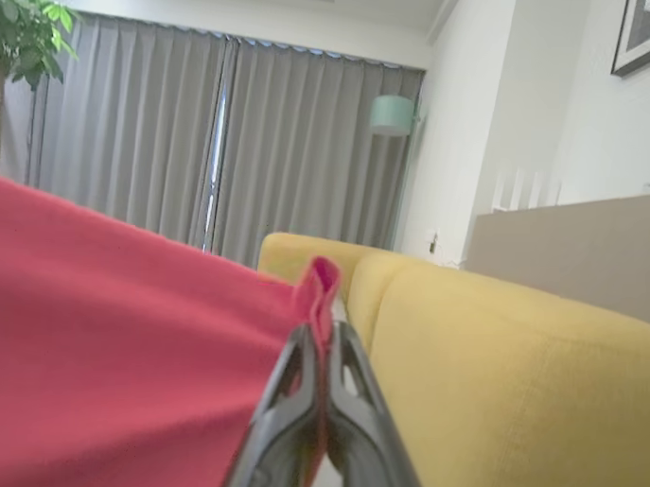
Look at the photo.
The camera is separated from the spot at pixel (620, 185) by 1.36 m.
The spot at pixel (207, 87) and the spot at pixel (620, 185) sit about 3.11 m from each other.
A straight line from the spot at pixel (112, 43) to the spot at pixel (395, 321) would be 3.55 m long.
